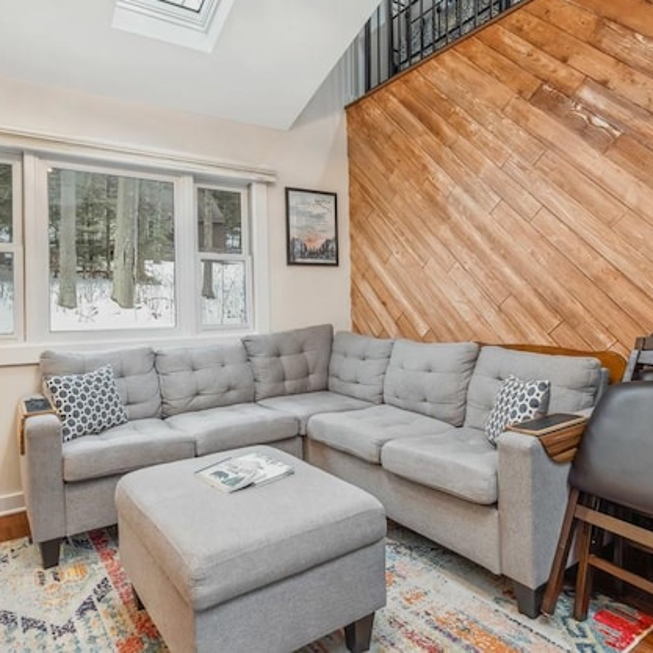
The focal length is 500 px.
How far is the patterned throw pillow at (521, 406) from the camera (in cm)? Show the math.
Edge pixels: (485, 425), (550, 387)
Actual span ≈ 33.6 cm
Span in pixels = √((550 − 485)² + (425 − 387)²) = 75 px
Distance = focal length × actual span ÷ span in pixels = 500 × 33.6 ÷ 75 = 224.0 cm
